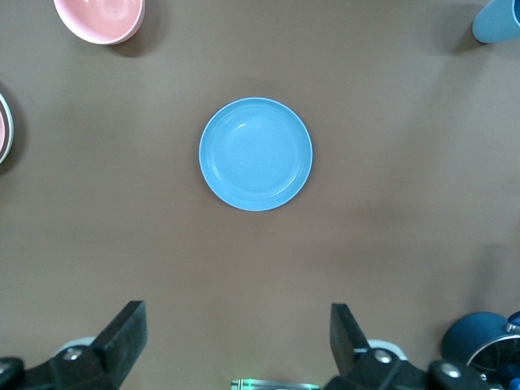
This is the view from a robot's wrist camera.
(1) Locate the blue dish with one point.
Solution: (x=256, y=153)
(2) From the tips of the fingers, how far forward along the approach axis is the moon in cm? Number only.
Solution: not found
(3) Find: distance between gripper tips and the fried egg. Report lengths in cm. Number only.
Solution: not in view
